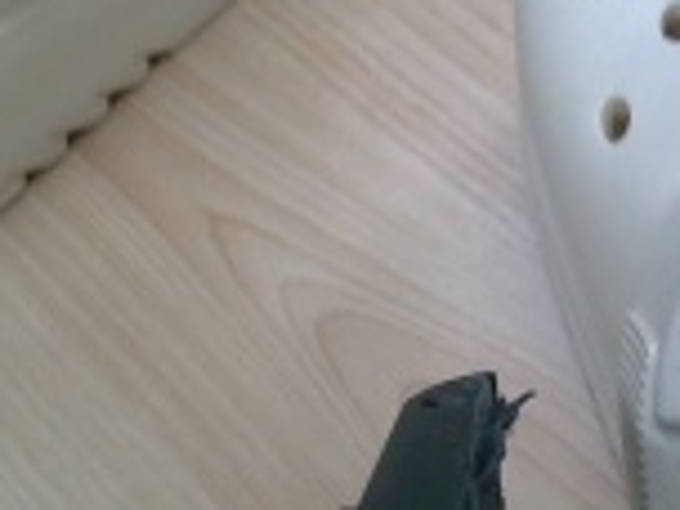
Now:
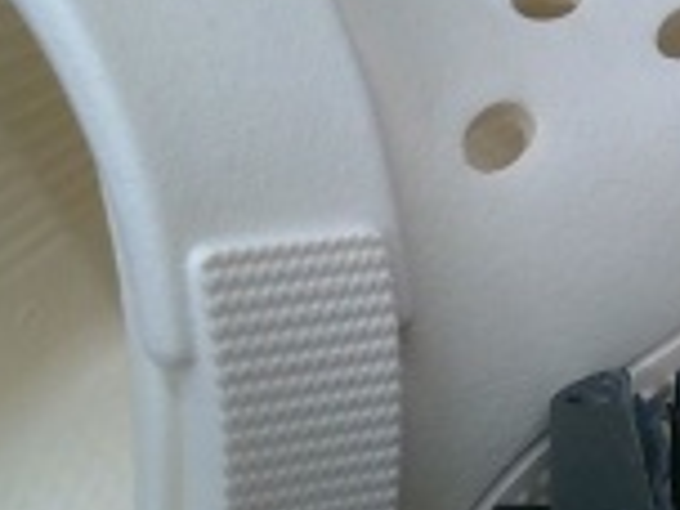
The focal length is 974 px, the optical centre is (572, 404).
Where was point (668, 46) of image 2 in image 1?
out of view
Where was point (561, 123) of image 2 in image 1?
out of view
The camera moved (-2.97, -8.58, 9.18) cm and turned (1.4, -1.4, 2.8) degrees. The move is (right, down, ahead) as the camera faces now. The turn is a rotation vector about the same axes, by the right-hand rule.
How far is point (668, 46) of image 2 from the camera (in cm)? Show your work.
Match in image 1: out of view, so can't triangulate
Depth by eye ≈ 11.7 cm
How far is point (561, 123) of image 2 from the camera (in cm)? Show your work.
Match in image 1: out of view, so can't triangulate
Depth by eye ≈ 10.2 cm
